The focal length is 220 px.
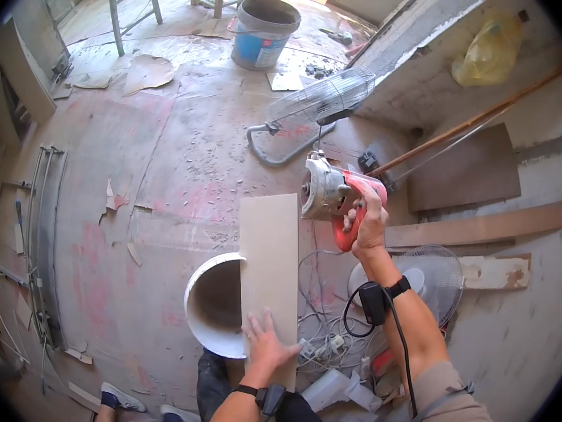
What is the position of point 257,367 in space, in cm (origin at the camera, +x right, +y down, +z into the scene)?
(-4.9, 33.6, 37.3)

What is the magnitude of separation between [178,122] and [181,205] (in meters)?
0.380

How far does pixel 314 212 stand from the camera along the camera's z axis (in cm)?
43.8

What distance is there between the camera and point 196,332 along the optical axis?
52.4cm

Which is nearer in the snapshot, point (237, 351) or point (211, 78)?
point (237, 351)

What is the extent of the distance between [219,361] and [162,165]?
0.812 metres

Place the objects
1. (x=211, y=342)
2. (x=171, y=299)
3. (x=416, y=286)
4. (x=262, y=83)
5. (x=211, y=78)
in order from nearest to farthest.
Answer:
(x=211, y=342) → (x=416, y=286) → (x=171, y=299) → (x=211, y=78) → (x=262, y=83)

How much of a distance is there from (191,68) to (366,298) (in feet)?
3.967

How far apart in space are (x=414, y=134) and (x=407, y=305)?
136.0 centimetres

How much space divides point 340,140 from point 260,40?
0.671 meters

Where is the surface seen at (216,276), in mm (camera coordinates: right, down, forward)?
(-236, 239, 742)

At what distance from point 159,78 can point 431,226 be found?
1.555 m

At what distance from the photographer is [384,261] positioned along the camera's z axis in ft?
1.074

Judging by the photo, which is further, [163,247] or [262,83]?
[262,83]

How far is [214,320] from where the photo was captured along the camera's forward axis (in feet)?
2.144

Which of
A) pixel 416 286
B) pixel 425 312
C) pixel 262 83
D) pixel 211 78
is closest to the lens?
pixel 425 312

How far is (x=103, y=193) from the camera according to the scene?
2.202 feet

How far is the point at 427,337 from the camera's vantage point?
236 mm

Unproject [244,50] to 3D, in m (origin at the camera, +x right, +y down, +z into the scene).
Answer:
(-0.178, -0.786, 0.840)

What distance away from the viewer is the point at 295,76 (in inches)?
40.92

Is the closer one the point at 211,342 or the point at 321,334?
the point at 211,342

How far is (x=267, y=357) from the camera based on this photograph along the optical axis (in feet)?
1.289

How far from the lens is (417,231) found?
0.947m
